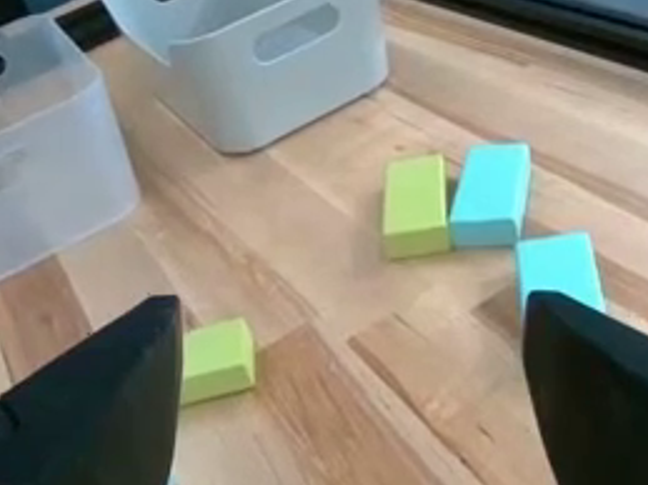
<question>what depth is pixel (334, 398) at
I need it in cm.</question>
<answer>It's 32.0 cm away.</answer>
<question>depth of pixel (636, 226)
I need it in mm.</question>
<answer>About 354 mm.</answer>
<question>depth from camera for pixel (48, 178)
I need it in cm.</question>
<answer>I'd estimate 43.2 cm.</answer>
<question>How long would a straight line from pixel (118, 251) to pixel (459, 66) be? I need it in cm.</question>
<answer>My estimate is 24.1 cm.</answer>
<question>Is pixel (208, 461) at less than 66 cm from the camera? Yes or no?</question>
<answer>yes</answer>
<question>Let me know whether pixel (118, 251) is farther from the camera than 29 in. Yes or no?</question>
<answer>no</answer>
